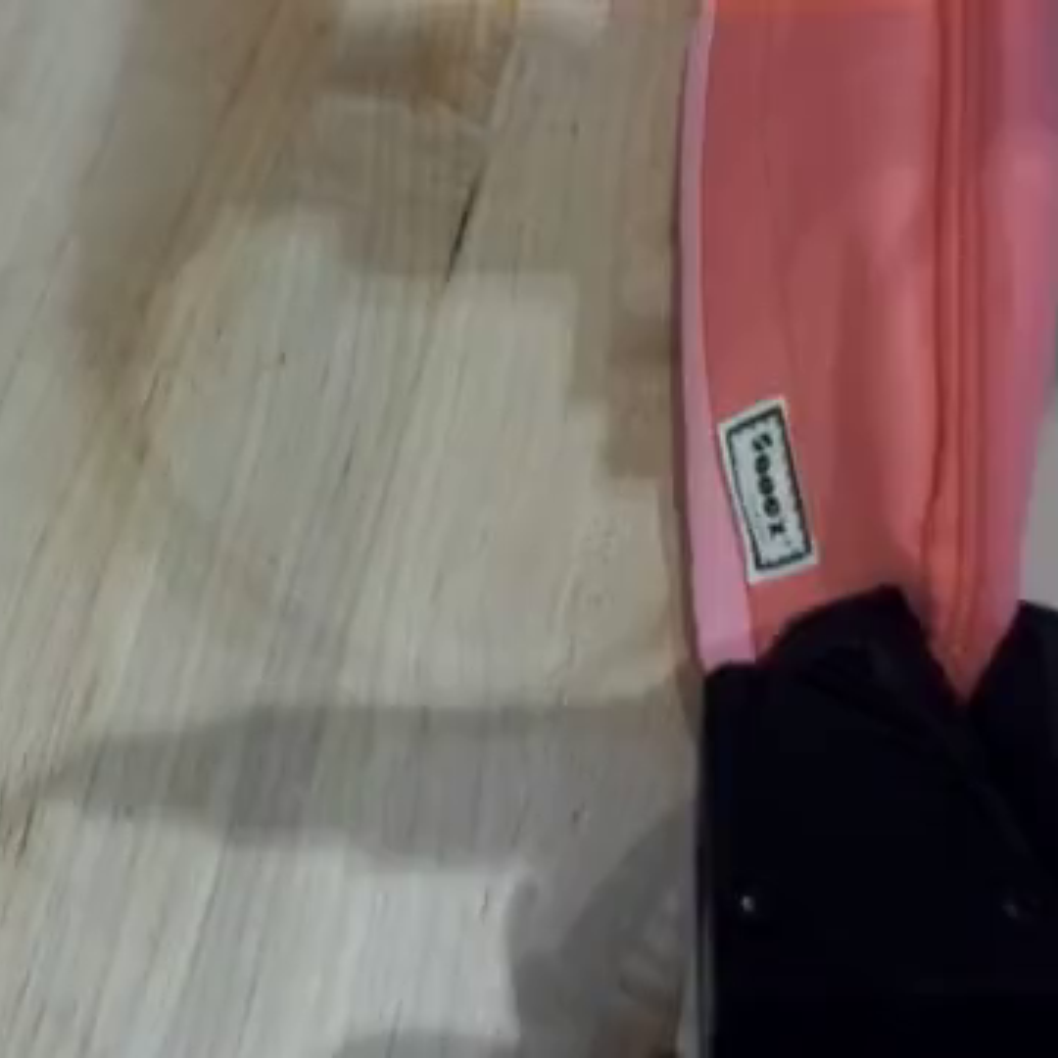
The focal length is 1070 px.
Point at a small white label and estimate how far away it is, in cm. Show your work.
Pixel: (759, 465)
Endpoints: (749, 409), (784, 573)
Size in the image = √((784 − 749)² + (573 − 409)²) = 168 px
Physical size ≈ 3.6 cm
Depth = focal length × physical size / size in the image = 1070 × 3.6 / 168 = 22.9 cm
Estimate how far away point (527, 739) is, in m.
0.249
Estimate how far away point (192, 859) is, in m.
0.232
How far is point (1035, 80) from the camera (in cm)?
20.2
